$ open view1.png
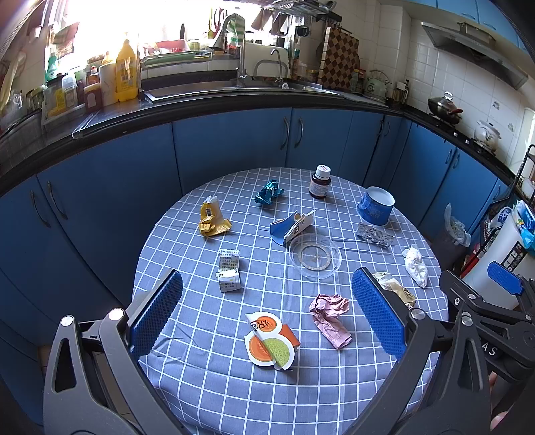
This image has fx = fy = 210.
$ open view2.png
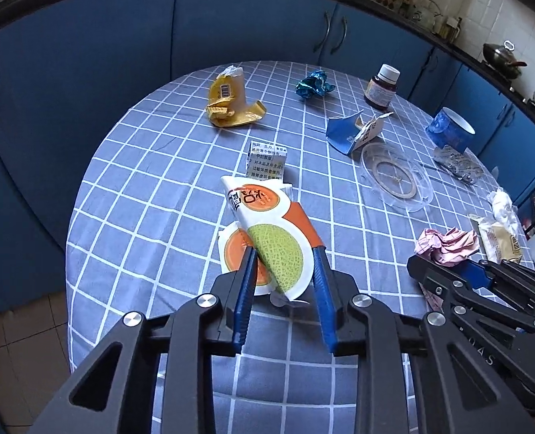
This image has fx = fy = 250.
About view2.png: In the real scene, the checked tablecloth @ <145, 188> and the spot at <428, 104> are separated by 161.3 cm, point to point.
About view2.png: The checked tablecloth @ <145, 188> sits 17.0 cm from the camera.
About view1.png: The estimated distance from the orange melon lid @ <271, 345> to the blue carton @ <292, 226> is 20.0 cm.
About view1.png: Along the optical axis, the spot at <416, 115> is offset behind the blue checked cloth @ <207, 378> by 102.3 cm.
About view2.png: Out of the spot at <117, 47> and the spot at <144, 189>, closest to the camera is the spot at <144, 189>.
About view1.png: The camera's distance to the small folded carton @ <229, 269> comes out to 29.6 cm.
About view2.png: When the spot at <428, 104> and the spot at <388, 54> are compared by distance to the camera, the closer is the spot at <388, 54>.
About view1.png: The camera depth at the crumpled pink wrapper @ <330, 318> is 24.5 cm.
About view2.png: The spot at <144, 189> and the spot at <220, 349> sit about 14.1 cm from each other.
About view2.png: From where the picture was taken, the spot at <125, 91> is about 33.4 cm away.
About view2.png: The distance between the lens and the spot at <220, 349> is 6.9 cm.
